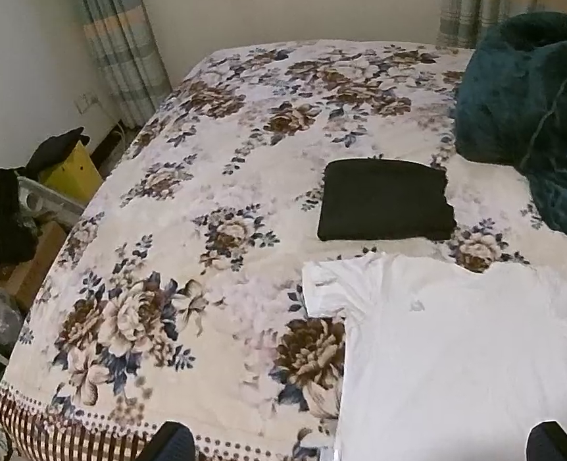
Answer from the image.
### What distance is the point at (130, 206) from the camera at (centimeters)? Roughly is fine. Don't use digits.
one hundred six centimetres

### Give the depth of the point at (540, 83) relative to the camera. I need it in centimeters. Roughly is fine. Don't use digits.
eighty-four centimetres

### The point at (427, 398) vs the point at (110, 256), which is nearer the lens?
the point at (427, 398)

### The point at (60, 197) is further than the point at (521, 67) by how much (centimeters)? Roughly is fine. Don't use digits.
sixty-eight centimetres

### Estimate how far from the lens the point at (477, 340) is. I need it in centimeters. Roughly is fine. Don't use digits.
sixty-four centimetres

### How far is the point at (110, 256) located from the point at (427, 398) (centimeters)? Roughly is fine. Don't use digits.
eighty centimetres

